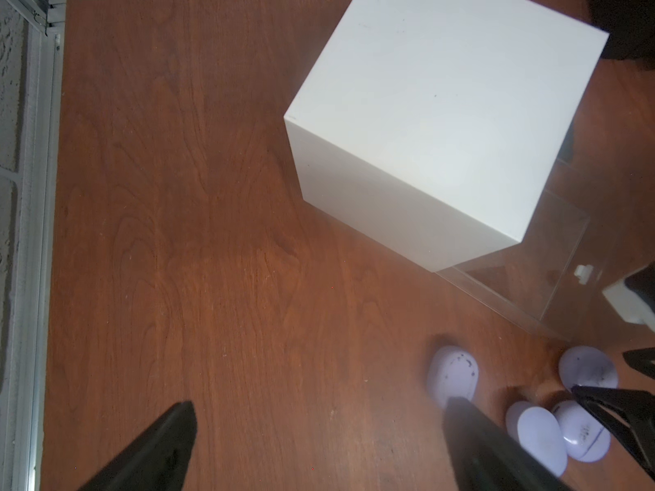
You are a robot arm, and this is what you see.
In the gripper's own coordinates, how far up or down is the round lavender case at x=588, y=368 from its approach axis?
Shift 131 millimetres down.
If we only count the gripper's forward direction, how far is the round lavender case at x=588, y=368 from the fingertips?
The round lavender case: 130 millimetres.
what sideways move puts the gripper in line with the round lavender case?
262 millimetres to the right, roughly.
